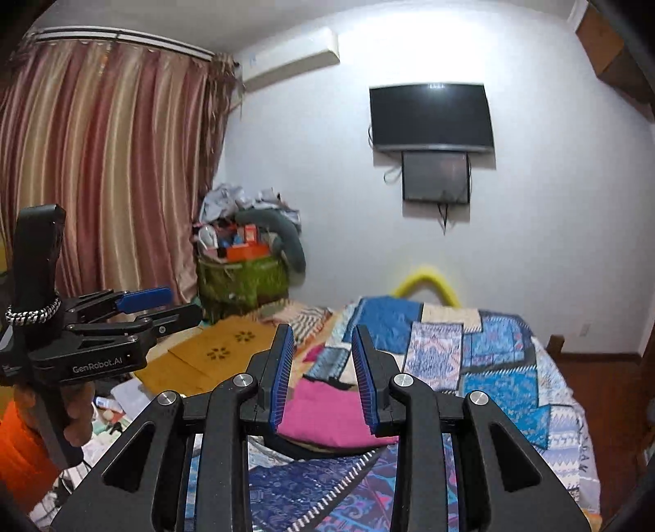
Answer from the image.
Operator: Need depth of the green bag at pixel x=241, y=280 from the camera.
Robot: 1.6 metres
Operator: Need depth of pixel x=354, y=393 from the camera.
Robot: 0.5 metres
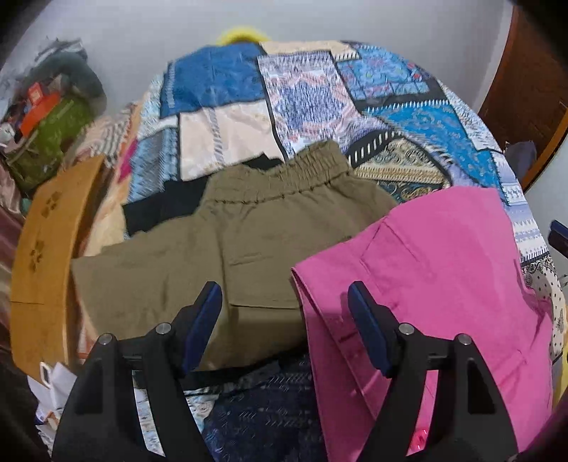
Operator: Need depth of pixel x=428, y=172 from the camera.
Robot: 0.2 metres
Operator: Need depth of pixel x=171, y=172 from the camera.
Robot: 0.3 metres
